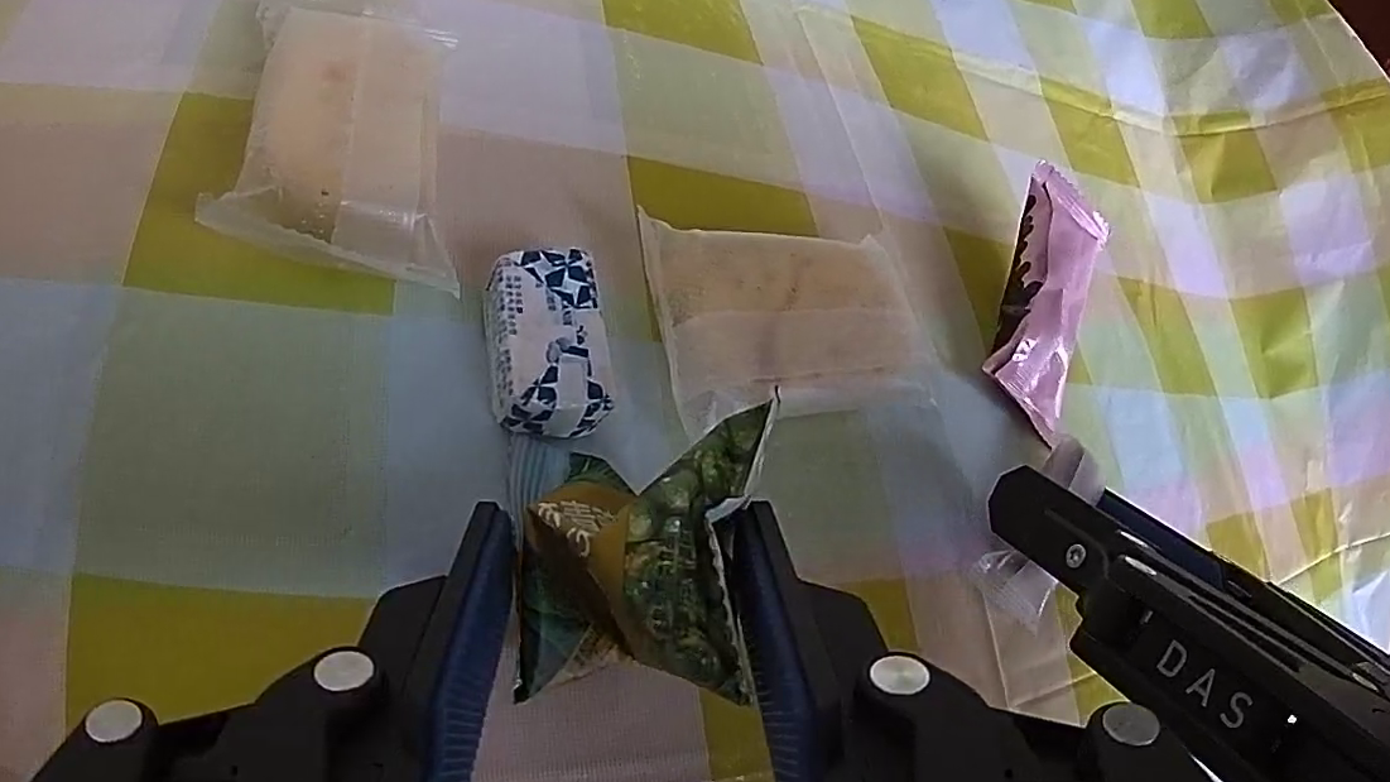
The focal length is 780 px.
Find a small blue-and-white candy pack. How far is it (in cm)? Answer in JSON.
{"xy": [540, 312], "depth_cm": 14.7}
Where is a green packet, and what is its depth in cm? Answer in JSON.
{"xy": [624, 575], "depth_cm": 11.1}
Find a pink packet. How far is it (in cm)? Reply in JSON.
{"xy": [1059, 239], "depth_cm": 22.0}
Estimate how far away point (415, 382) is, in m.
0.146
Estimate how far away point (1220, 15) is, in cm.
35.2
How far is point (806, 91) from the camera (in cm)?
24.8
